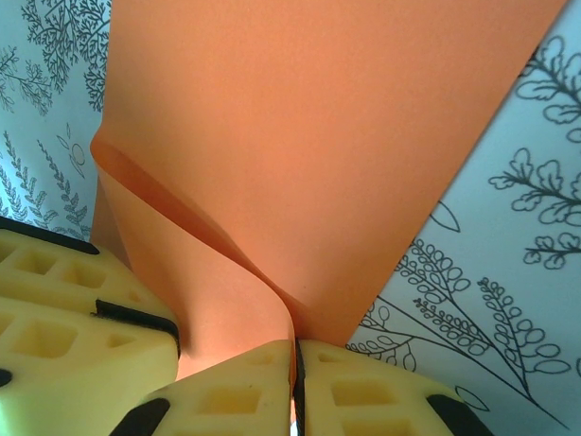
pixel (150, 292) or pixel (414, 276) in front:
Pixel (414, 276)
pixel (152, 269) z distance from camera:
109 millimeters
measured distance pixel (150, 292) to pixel (414, 276):
76 millimeters
pixel (335, 239) depth estimate:
78 millimeters
camera proximity pixel (29, 242) vs pixel (384, 181):
Pixel (384, 181)
camera range to pixel (60, 105):
124 millimeters
